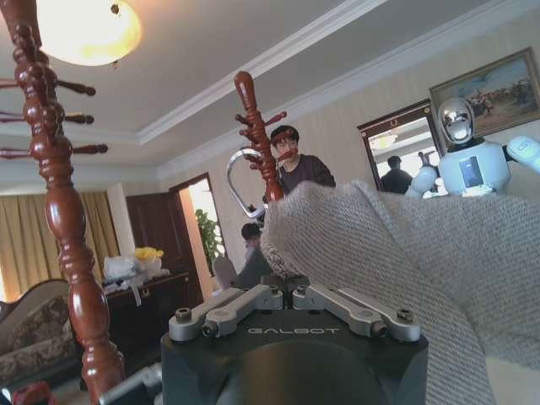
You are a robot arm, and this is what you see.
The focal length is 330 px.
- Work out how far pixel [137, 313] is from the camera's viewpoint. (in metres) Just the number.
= 3.450
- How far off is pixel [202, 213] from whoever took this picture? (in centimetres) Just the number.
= 526.2
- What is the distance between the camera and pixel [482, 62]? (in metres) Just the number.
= 2.997
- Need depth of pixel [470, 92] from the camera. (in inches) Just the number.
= 120.1
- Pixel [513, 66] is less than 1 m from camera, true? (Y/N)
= N
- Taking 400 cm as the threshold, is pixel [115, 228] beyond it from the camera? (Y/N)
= Y
